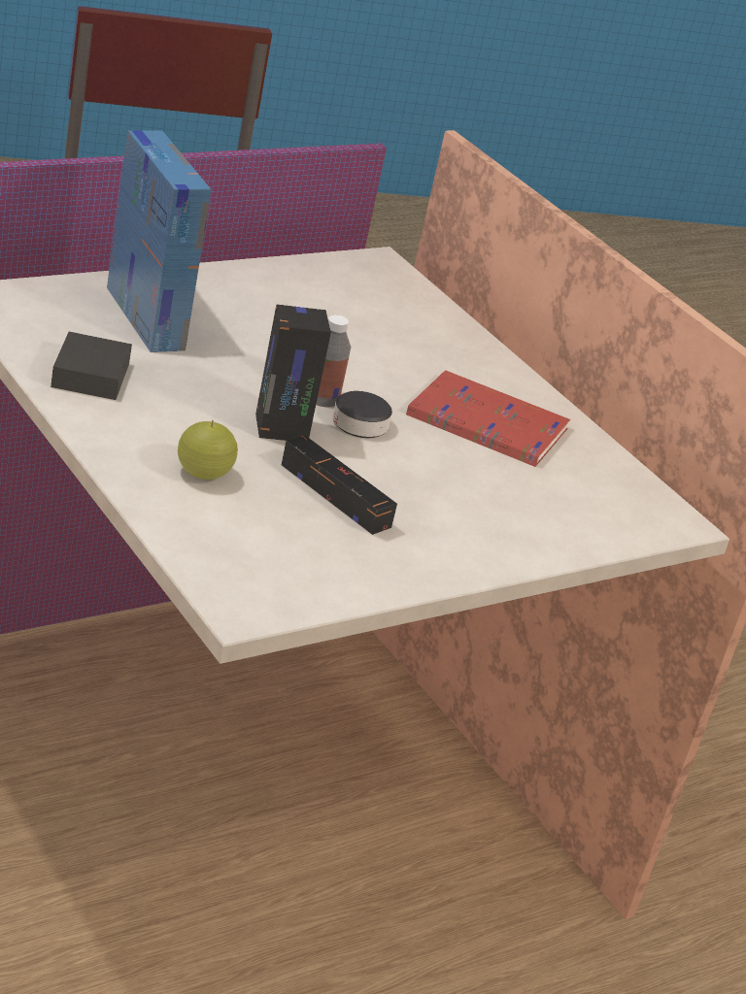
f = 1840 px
Q1. Using depth, how far is the can at (x=362, y=414) from the book at (x=489, y=417)? (in m) Tell me briefly.
A1. About 0.22 m apart.

Q2. Tell me the distance from the camera to the box at (x=292, y=372). (in m) Tell me briefly.
A2. Estimated at 2.60 m.

Q3. Check: the book at (x=489, y=417) nearer than 3.7 m to camera?
A3. Yes.

Q4. What's the range from the camera to the can at (x=362, y=414)? (in m) Tell me briefly.
A4. Roughly 2.70 m.

